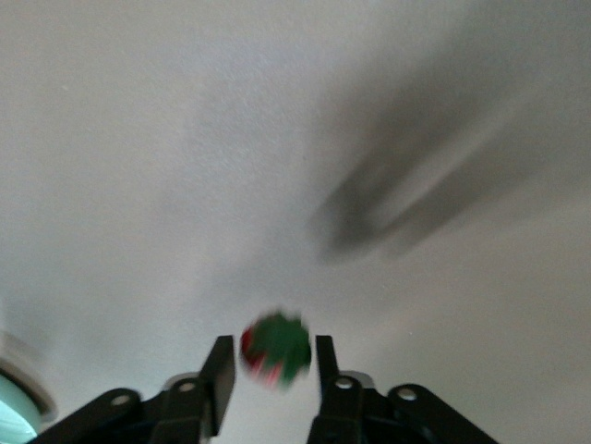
From where this photo was taken, how far away is pixel <410, 111>? (in centimeters) A rough figure will do.
=> 15
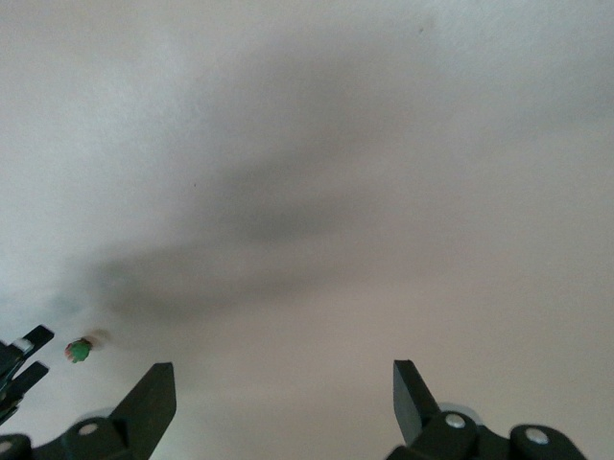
From where this photo was taken, how far away is pixel <167, 108>? (in centimeters) A rough figure will do.
=> 36
